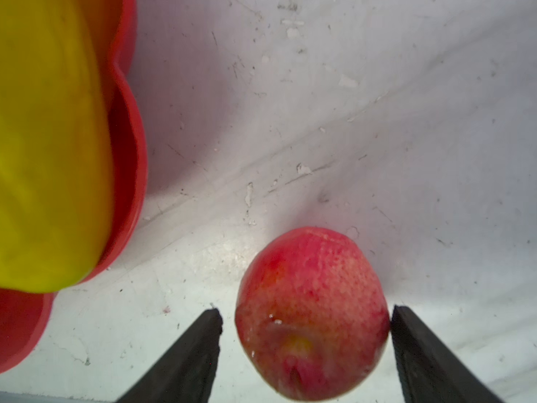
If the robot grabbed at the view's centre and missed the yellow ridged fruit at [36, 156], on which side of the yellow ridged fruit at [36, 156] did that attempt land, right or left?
Right
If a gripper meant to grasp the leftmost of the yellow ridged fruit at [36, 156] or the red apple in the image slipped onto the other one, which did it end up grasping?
The red apple
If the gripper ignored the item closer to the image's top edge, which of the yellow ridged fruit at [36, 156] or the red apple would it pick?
The red apple
